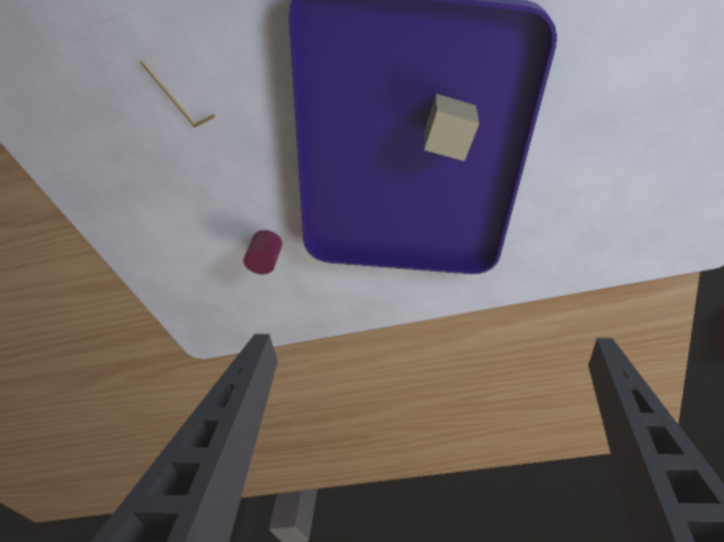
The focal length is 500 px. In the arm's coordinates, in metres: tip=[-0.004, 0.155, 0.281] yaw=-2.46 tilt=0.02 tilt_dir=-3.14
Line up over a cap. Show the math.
Cap: pixel (263, 252)
Going straight down, the gripper lands at: (428, 44)
Gap right in the picture ≈ -0.135 m
Gap up in the picture ≈ -0.156 m
Picture right, in the arm's axes = (cos(yaw), sin(yaw)) = (cos(-2.46), sin(-2.46)) = (-0.777, -0.630)
Picture up, in the arm's axes = (-sin(yaw), cos(yaw)) = (0.630, -0.777)
Move = gap right · picture right + gap up · picture up = -0.135 · (-0.777, -0.630) + (-0.156) · (0.630, -0.777) = (0.007, 0.206) m
Goal = tip + move = (-0.004, 0.155) + (0.007, 0.206) = (0.003, 0.361) m
Distance to move = √(0.007² + 0.206²) = 0.206 m
Lined up before the move (within 0.02 m)? 0.206 ≥ 0.02, so no
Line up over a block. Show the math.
Block: pixel (451, 127)
Going straight down, the gripper lands at: (428, 44)
Gap right in the picture ≈ 0.015 m
Gap up in the picture ≈ -0.045 m
Picture right, in the arm's axes = (cos(yaw), sin(yaw)) = (cos(-2.46), sin(-2.46)) = (-0.777, -0.630)
Picture up, in the arm's axes = (-sin(yaw), cos(yaw)) = (0.630, -0.777)
Move = gap right · picture right + gap up · picture up = 0.015 · (-0.777, -0.630) + (-0.045) · (0.630, -0.777) = (-0.040, 0.026) m
Goal = tip + move = (-0.004, 0.155) + (-0.040, 0.026) = (-0.044, 0.181) m
Distance to move = √((-0.040)² + 0.026²) = 0.048 m
Lined up before the move (within 0.02 m)? 0.048 ≥ 0.02, so no
